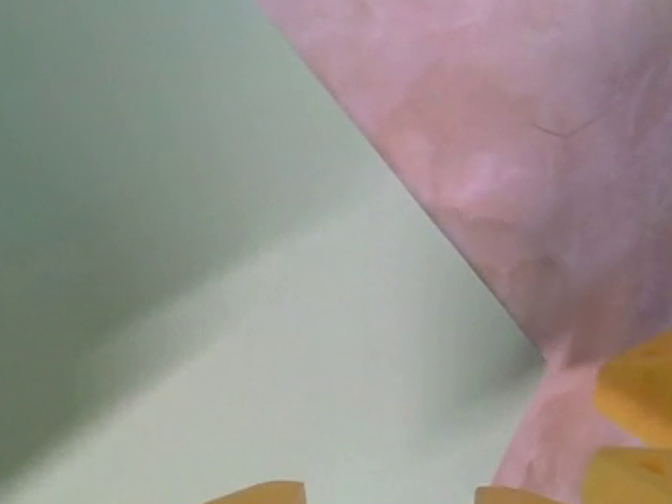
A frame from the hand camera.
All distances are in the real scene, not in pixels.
From pixel column 444, row 23 to pixel column 597, row 253 it is 91 mm.
From pixel column 525, row 316 to pixel column 138, row 452 it is 104 mm.
From pixel column 569, row 127 to pixel column 589, row 212 it is 28 mm.
From the lens, pixel column 108, row 4 is about 100 mm away.
Pixel column 138, row 452 has a depth from the camera of 122 mm.
Of pixel column 569, row 127 and pixel column 444, row 23, the more distant from the viewpoint is pixel column 569, row 127.
